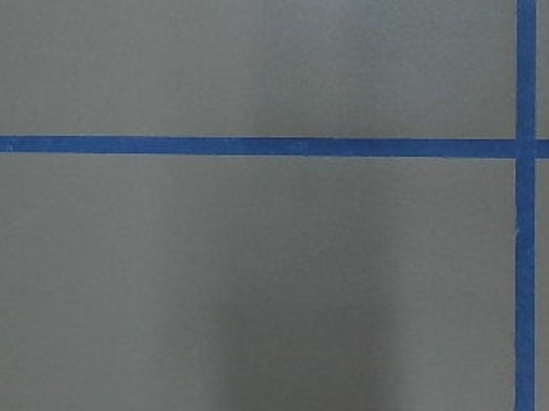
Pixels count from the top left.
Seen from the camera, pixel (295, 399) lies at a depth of 39.6 cm.
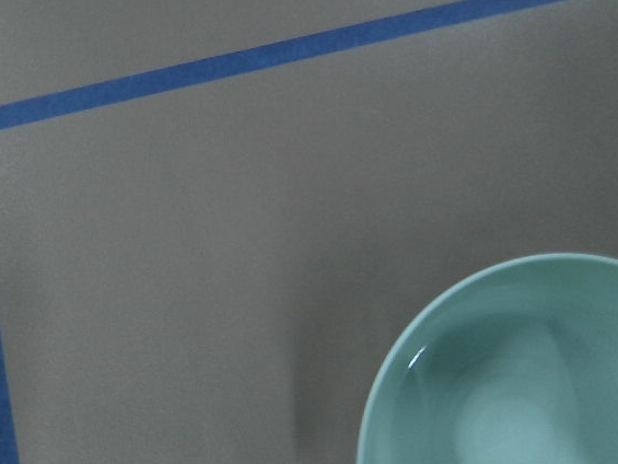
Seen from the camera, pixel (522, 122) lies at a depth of 20.1 cm.
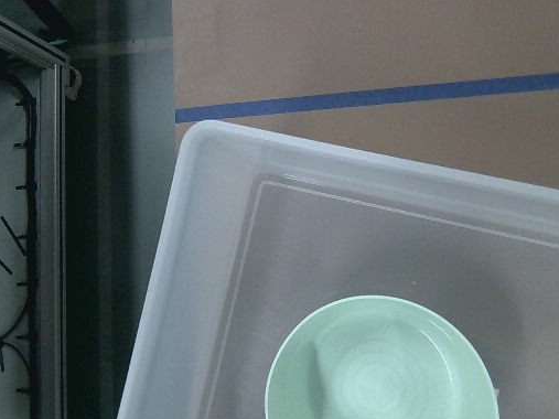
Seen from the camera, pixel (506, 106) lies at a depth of 31.5 cm.
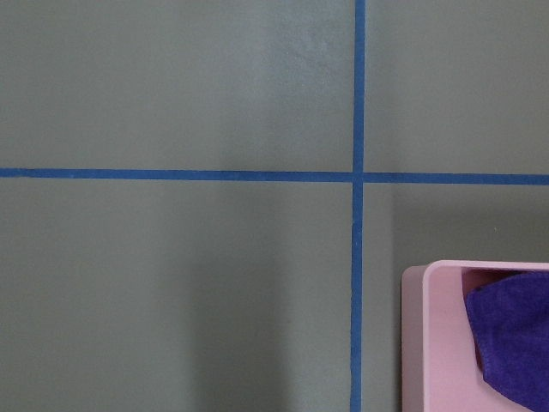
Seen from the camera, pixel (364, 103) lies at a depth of 39.1 cm.
